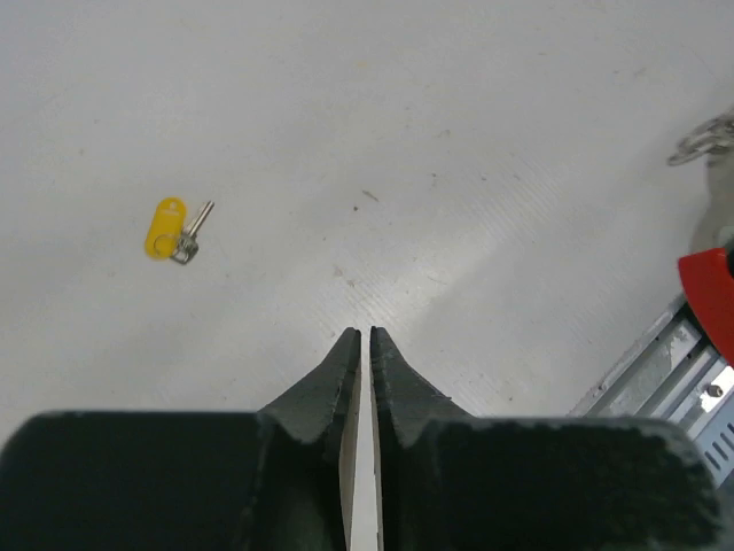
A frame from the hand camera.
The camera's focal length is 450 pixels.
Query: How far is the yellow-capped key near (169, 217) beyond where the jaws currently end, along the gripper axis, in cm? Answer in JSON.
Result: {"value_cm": 16.6}
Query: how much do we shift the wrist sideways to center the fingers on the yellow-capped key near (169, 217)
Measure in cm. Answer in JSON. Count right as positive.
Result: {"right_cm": -15.0}
